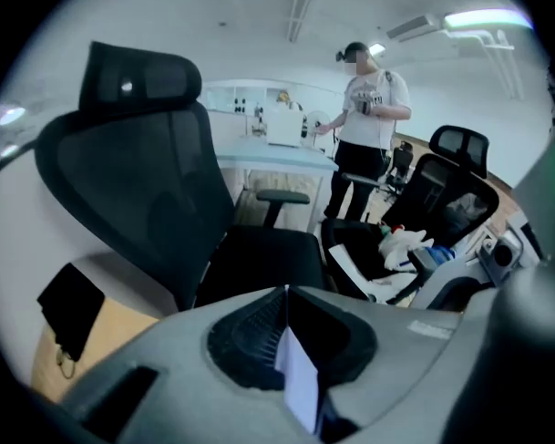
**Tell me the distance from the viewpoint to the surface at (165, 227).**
As far as I can tell, the surface at (165, 227) is 28.7 cm from the camera.

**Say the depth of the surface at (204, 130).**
Along the camera's viewing axis, the surface at (204, 130) is 41.2 cm out.

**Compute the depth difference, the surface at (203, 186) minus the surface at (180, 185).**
Relative to the surface at (180, 185), the surface at (203, 186) is further back by 9.3 cm.

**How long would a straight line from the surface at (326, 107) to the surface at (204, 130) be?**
From the surface at (326, 107) to the surface at (204, 130) it is 458.2 cm.

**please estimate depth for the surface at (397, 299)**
The surface at (397, 299) is at a depth of 42.1 cm.

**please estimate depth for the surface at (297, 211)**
The camera is separated from the surface at (297, 211) by 168.9 cm.

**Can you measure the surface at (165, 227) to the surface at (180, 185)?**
The 3D distance between the surface at (165, 227) and the surface at (180, 185) comes to 12.4 cm.

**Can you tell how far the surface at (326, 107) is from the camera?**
From where the picture was taken, the surface at (326, 107) is about 327.1 cm away.

